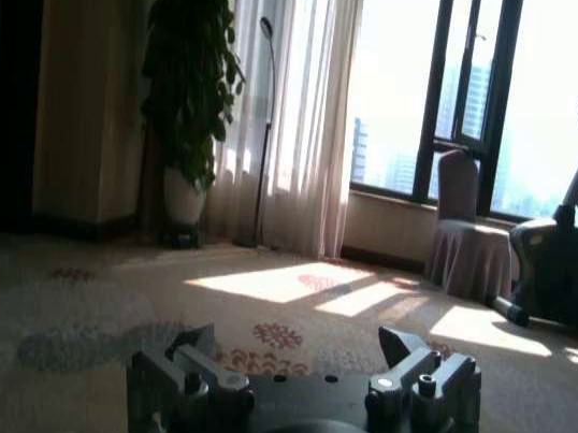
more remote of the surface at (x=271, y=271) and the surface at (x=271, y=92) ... The surface at (x=271, y=92).
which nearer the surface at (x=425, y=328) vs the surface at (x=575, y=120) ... The surface at (x=425, y=328).
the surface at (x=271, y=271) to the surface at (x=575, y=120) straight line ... 3.07 m.
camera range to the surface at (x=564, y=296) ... 2.41 m.
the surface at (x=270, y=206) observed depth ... 3.08 m.
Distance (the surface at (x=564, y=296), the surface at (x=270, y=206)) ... 2.20 m.
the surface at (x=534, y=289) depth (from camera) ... 2.41 m.
